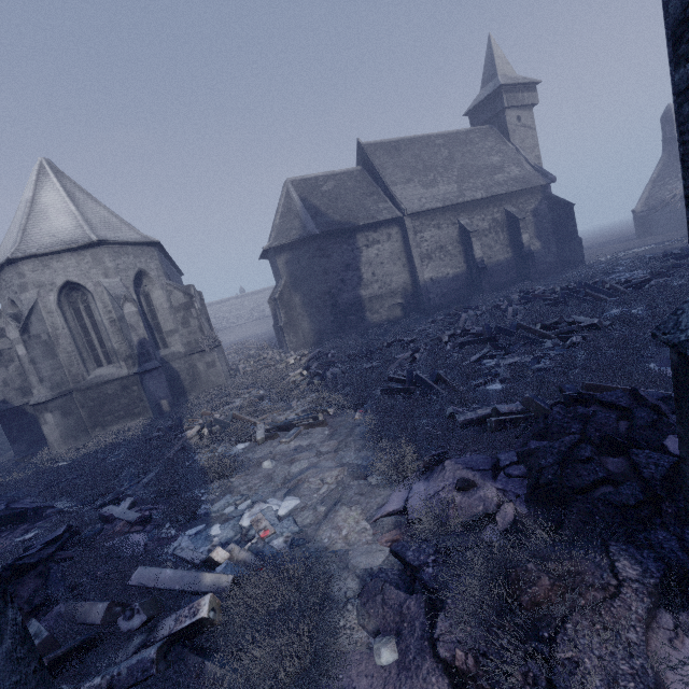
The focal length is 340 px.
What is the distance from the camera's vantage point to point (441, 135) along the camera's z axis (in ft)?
90.2

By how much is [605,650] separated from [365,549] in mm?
2489

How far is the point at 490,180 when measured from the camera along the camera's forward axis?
2572 centimetres

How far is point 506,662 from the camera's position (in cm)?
241

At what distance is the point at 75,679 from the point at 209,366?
1424 centimetres

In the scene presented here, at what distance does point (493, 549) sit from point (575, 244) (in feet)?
99.1

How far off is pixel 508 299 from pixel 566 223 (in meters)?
15.6

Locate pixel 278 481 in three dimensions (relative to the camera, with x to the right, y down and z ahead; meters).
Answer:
(-1.25, 2.59, 6.49)

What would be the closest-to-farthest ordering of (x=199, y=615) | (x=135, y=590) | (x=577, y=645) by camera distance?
(x=577, y=645) → (x=199, y=615) → (x=135, y=590)

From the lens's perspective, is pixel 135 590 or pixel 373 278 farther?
pixel 373 278

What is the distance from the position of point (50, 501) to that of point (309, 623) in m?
8.37

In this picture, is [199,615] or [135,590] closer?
[199,615]

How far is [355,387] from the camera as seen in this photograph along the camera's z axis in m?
10.7

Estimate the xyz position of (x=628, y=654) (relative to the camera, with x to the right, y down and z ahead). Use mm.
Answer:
(1798, 1962, 2184)

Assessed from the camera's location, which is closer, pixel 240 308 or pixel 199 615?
pixel 199 615

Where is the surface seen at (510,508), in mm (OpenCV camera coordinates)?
(1778, 1755, 3682)

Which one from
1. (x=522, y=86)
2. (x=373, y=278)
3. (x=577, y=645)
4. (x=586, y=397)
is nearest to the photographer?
(x=577, y=645)

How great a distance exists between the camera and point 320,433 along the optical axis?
8297 millimetres

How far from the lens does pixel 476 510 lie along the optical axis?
154 inches

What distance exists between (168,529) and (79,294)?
12.3 metres

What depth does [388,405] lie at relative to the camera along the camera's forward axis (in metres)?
8.00

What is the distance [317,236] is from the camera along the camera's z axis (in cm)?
2162

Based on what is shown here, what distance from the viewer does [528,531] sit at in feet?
11.3
